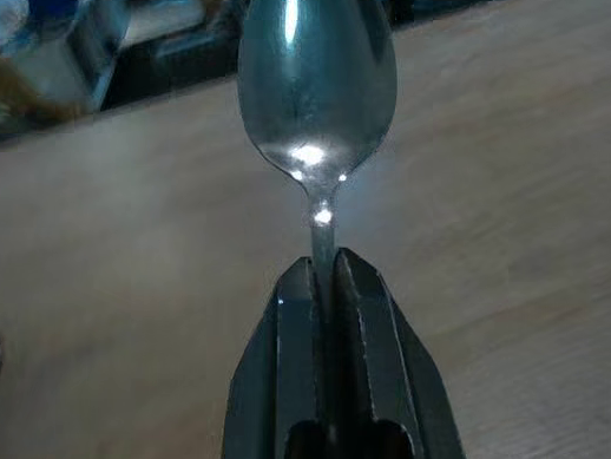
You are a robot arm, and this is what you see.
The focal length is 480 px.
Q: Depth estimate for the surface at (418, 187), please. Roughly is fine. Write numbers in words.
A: Thirty-one centimetres
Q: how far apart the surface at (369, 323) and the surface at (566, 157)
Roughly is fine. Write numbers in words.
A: Twenty-seven centimetres
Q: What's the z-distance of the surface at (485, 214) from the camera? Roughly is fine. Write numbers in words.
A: Twenty-eight centimetres
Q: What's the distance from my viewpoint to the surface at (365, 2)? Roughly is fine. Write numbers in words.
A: Twelve centimetres
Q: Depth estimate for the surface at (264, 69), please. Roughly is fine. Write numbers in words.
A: Twelve centimetres
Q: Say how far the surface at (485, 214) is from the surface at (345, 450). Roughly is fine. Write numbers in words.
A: Twenty-three centimetres
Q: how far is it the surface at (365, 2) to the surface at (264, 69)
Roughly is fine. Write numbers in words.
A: Three centimetres
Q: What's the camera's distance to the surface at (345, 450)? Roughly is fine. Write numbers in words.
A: Seven centimetres
